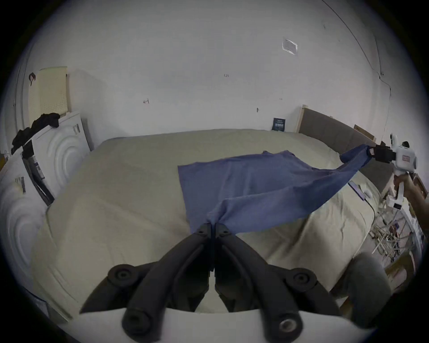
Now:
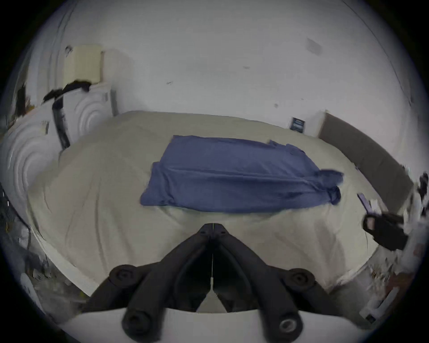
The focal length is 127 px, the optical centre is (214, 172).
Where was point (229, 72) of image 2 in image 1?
[208, 82]
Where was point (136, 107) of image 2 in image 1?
[113, 134]
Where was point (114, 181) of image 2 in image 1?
[141, 251]
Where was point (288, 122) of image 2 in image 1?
[271, 124]
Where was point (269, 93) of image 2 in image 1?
[250, 98]
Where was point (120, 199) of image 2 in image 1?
hidden
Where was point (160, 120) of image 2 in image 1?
[148, 148]
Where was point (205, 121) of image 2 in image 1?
[196, 142]
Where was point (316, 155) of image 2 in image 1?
[307, 155]
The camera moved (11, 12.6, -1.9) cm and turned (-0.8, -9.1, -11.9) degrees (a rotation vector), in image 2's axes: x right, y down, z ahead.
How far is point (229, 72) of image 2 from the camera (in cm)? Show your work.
Match in image 1: (208, 82)
Lens distortion: too large to triangulate
Estimated depth ~ 84.3 cm
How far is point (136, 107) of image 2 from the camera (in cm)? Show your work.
Match in image 1: (113, 134)
Lens distortion: too large to triangulate
Estimated depth ~ 99.2 cm
